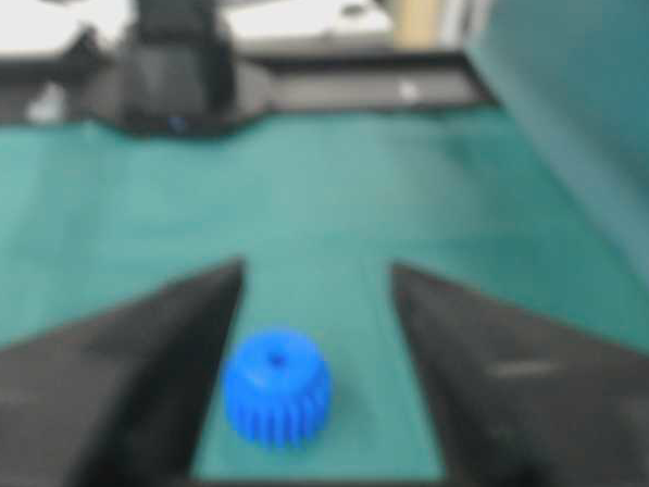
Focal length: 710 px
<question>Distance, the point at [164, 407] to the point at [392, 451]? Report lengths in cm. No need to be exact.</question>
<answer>31 cm</answer>
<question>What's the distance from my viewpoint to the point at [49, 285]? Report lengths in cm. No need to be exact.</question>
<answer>52 cm</answer>
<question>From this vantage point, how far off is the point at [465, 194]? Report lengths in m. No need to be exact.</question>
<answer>0.65 m</answer>
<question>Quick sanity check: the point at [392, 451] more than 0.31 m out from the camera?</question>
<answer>yes</answer>
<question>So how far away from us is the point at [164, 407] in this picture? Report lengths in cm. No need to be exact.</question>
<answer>13 cm</answer>
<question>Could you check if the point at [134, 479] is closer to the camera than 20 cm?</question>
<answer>yes</answer>
